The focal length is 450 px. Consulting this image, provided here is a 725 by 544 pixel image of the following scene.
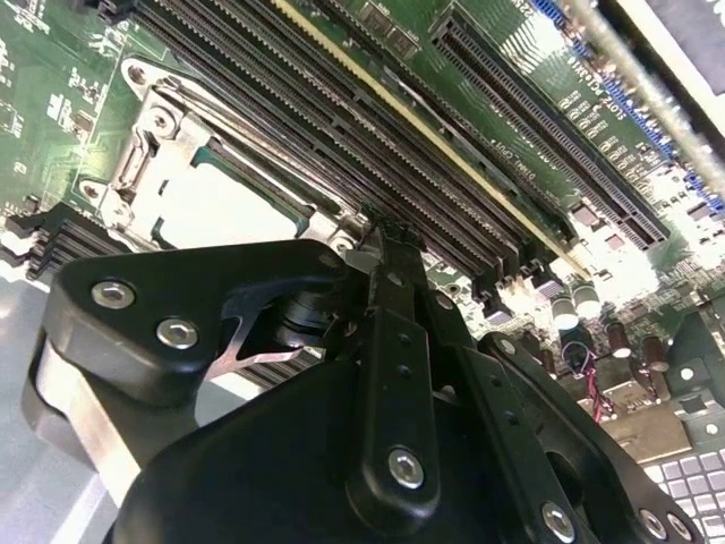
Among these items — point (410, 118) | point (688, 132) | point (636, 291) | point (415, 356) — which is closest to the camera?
point (688, 132)

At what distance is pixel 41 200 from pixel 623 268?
21.6 cm

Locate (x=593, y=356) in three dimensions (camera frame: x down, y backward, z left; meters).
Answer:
(0.031, -0.162, -0.085)

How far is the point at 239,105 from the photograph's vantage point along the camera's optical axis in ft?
0.434

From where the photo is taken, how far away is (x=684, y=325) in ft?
0.527

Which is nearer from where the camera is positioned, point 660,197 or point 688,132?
point 688,132

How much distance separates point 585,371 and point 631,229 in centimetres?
5.8

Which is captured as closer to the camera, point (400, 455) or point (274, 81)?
point (400, 455)

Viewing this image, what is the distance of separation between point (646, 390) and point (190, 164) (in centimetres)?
18.1

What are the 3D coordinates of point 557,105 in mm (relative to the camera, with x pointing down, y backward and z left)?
(-44, -119, -53)

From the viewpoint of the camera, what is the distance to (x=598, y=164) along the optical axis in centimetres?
11.9

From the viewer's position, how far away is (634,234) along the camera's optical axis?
0.128 meters

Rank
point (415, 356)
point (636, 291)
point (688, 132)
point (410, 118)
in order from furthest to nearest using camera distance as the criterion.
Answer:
point (636, 291) > point (410, 118) > point (415, 356) > point (688, 132)

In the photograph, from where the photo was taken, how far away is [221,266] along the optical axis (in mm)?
89

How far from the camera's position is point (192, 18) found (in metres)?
0.117

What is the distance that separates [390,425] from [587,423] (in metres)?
0.055

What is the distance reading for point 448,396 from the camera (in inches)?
3.64

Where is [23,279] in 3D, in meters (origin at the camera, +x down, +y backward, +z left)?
(0.004, -0.195, 0.148)

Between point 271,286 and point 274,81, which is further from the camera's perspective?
point 274,81

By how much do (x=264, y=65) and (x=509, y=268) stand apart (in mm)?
97

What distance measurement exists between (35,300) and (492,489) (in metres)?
0.206

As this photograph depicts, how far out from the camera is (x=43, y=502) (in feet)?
0.529

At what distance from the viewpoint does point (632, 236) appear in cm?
13.1
